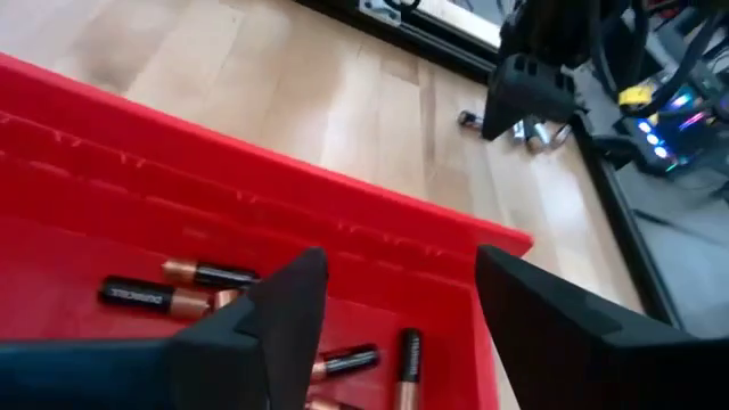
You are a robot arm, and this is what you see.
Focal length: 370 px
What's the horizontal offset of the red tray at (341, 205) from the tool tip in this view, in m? It comes to 0.020 m to the left.
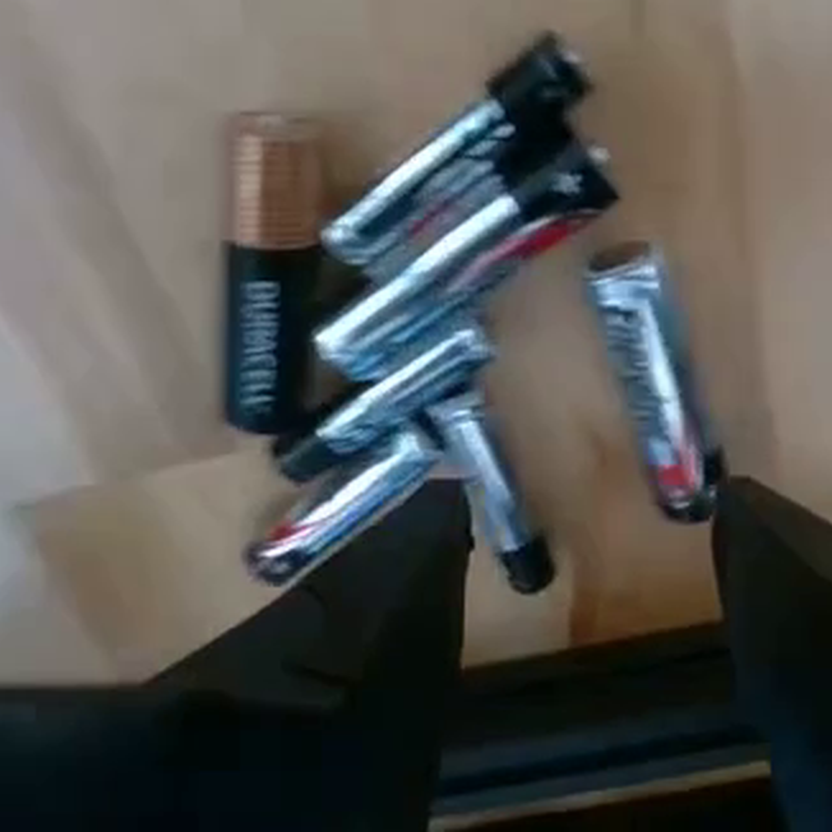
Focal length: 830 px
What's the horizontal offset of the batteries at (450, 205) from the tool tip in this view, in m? It comes to 0.021 m to the left.
